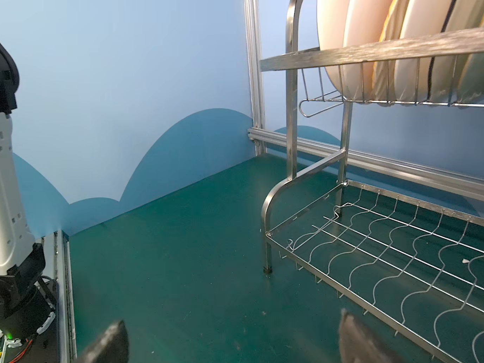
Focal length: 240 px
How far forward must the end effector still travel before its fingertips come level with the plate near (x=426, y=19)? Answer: 0.145 meters.
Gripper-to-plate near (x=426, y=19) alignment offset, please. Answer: 0.149 meters to the right / 0.116 meters up.
